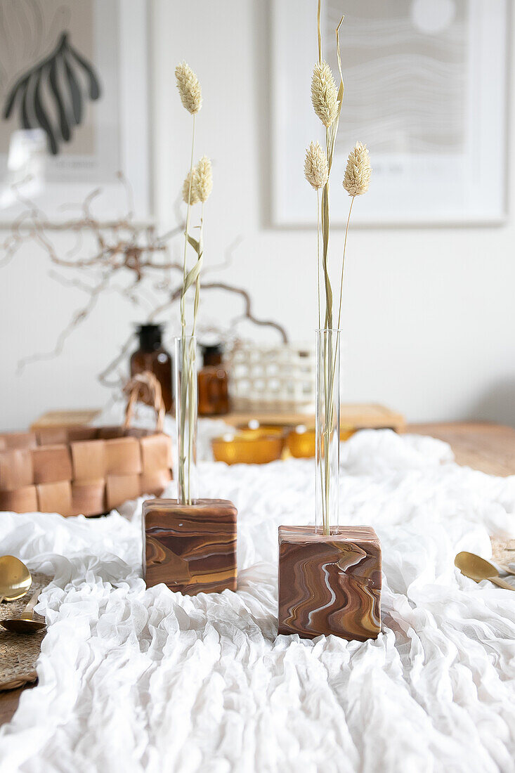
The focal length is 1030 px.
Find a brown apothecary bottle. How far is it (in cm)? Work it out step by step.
Position in the image: (154, 360)
Edge pixels: (142, 325), (171, 410)
Size in pixels = sqrt((171 - 142)**2 + (410 - 325)**2) = 90 px
Physical size ~ 10.0 cm
Distance from the camera = focal length * physical size / size in pixels = 1030 * 10.0 / 90 = 114.4 cm
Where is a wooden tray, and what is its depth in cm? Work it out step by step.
Position in the image: (346, 417)
Edge pixels: (216, 417), (404, 418)
Size in pixels = sqrt((404 - 216)**2 + (418 - 417)**2) = 188 px
Physical size ~ 21.0 cm
Distance from the camera = focal length * physical size / size in pixels = 1030 * 21.0 / 188 = 115.1 cm
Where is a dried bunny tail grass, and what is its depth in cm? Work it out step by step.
Position in the image: (324, 93)
Edge pixels: (320, 62), (328, 126)
Size in pixels = sqrt((328 - 320)**2 + (126 - 62)**2) = 64 px
Physical size ~ 3.9 cm
Distance from the camera = focal length * physical size / size in pixels = 1030 * 3.9 / 64 = 62.8 cm
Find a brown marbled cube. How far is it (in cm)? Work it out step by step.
Position in the image: (329, 582)
Edge pixels: (313, 526), (344, 638)
Size in pixels = sqrt((344 - 313)**2 + (638 - 526)**2) = 116 px
Physical size ~ 7.0 cm
Distance from the camera = focal length * physical size / size in pixels = 1030 * 7.0 / 116 = 62.2 cm
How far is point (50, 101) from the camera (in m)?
1.345
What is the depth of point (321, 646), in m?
0.622
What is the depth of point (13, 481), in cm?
78.4
